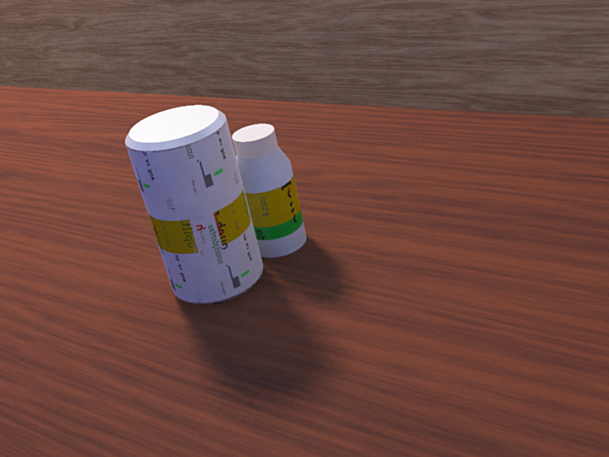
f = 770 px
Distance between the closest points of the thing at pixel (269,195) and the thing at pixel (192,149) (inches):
0.2
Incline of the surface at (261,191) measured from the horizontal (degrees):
89
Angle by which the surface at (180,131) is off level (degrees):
0
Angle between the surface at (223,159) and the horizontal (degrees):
90
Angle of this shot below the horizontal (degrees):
28
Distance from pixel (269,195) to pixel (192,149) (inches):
3.5
